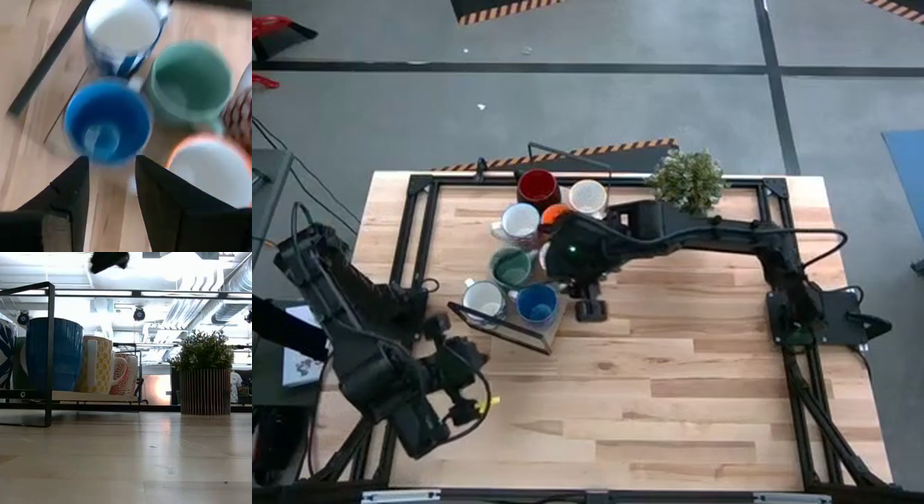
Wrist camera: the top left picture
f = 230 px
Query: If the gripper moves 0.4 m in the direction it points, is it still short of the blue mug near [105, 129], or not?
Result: no
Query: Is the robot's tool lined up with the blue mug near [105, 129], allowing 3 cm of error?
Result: no
